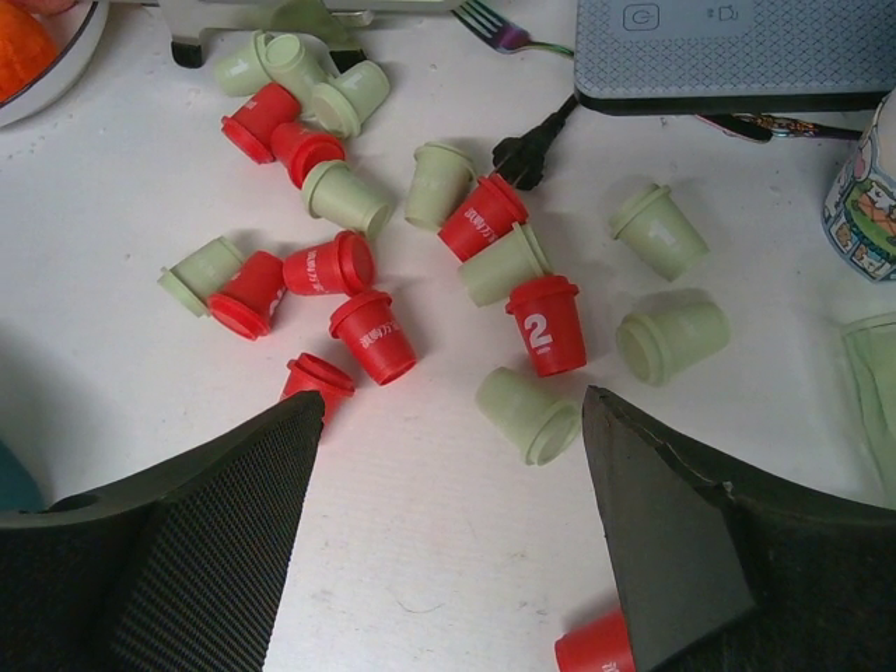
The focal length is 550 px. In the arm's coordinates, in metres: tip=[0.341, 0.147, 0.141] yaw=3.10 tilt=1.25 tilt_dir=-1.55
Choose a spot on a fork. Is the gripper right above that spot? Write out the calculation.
Fork: at (508, 38)
Where the gripper would land: (494, 469)
Offset right in the image ≈ 0.019 m
Offset up in the image ≈ 0.259 m
Image right, in the arm's axes = (cos(yaw), sin(yaw)) = (cos(3.10), sin(3.10)) = (-0.999, 0.042)
Image up, in the arm's axes = (-sin(yaw), cos(yaw)) = (-0.042, -0.999)
Move = offset right * image right + offset up * image up = 0.019 * (-0.999, 0.042) + 0.259 * (-0.042, -0.999) = (-0.030, -0.258) m
Goal = tip + move = (0.341, 0.147) + (-0.030, -0.258) = (0.311, -0.111) m
Distance to move = sqrt((-0.030)^2 + (-0.258)^2) = 0.260 m
Lined up (within 0.02 m)? 0.260 >= 0.02, so no
